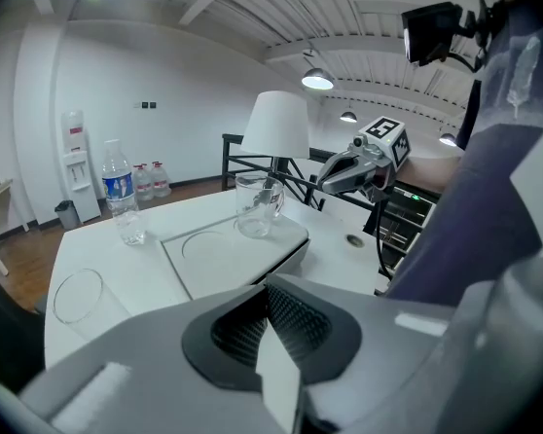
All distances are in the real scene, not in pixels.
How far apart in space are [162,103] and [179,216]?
92.54 inches

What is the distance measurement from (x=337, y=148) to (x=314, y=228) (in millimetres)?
4323

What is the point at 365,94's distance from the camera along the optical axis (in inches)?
104.87

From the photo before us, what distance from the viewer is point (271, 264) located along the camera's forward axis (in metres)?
0.217

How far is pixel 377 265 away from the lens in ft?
1.128

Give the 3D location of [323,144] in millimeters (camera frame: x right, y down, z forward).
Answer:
(1601, -2178, 4049)

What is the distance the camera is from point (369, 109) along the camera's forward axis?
3047 millimetres

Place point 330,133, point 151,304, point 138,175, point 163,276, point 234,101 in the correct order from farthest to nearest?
point 330,133, point 234,101, point 138,175, point 163,276, point 151,304

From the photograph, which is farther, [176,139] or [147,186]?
[176,139]

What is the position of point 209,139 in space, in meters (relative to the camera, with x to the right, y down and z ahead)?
(-1.087, -1.364, 2.267)

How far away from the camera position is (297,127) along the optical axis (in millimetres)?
340

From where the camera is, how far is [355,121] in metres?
3.020

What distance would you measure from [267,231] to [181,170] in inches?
100.67

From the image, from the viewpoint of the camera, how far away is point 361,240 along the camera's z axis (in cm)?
43.6

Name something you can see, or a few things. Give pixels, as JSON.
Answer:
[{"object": "tumbler", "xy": [80, 295]}]

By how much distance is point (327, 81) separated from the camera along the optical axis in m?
1.485

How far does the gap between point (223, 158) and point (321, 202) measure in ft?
9.686

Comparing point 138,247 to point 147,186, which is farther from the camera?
point 147,186
